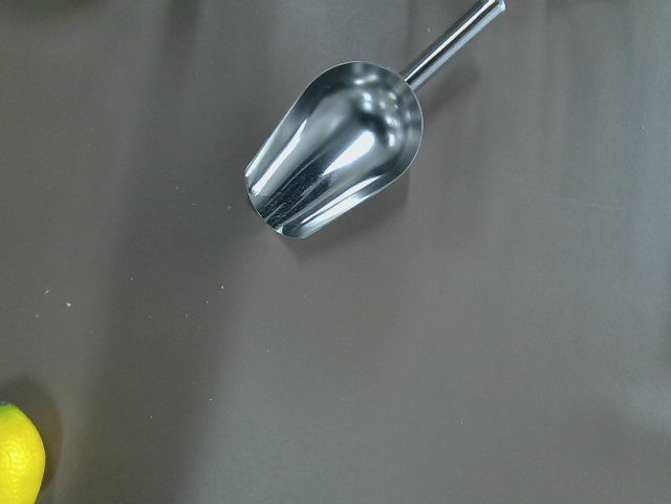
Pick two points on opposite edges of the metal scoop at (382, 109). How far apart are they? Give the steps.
Physical size ≈ 8.4 cm
Edges: (332, 67), (420, 140)
Size in pixels = sqrt((420 - 332)^2 + (140 - 67)^2) = 114 px
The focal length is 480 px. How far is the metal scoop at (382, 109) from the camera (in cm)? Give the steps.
Depth = focal length * physical size / size in pixels = 480 * 8.4 / 114 = 35.4 cm
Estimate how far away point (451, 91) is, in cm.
40.4
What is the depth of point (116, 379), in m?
0.371
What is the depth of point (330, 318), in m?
0.384
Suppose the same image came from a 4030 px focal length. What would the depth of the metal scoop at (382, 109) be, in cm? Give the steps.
Depth = focal length * physical size / size in pixels = 4030 * 8.4 / 114 = 296.9 cm
